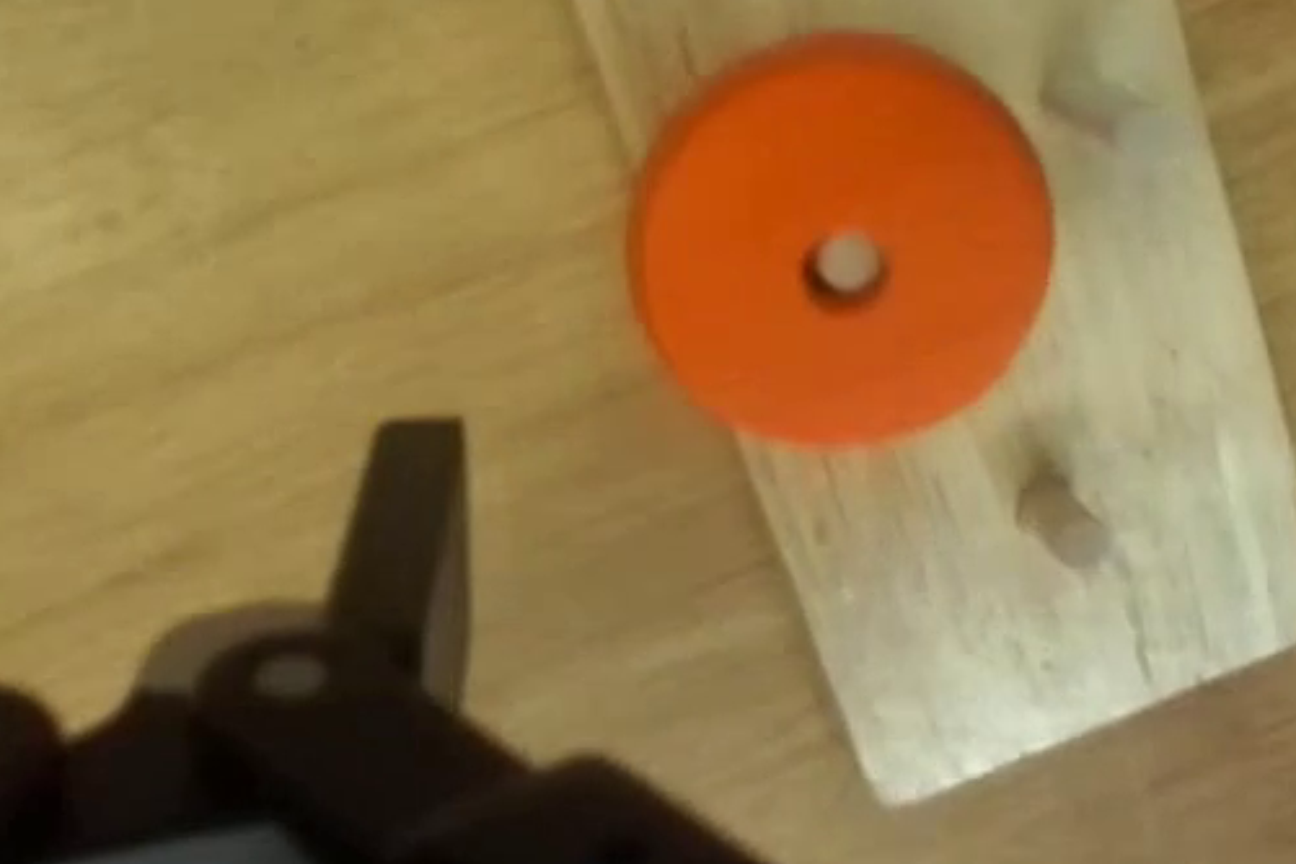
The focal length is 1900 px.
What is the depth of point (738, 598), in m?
0.205
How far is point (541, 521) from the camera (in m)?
0.199
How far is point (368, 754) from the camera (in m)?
0.108
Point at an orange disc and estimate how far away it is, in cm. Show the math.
Pixel: (842, 218)
Opposite edges: (632, 240), (1051, 240)
Size in pixels = 1051 - 632 = 419 px
Actual size: about 3.9 cm
Distance = focal length * actual size / size in pixels = 1900 * 3.9 / 419 = 17.7 cm
